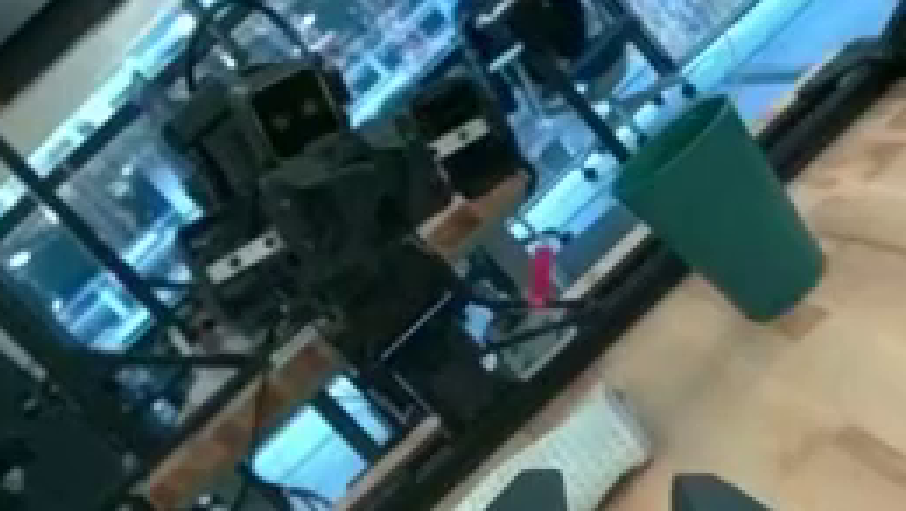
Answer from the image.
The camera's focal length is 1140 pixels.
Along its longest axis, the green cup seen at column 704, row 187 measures 12.1 cm.
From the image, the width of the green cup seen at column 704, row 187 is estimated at 6.4 cm.
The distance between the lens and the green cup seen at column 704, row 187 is 58.9 cm.
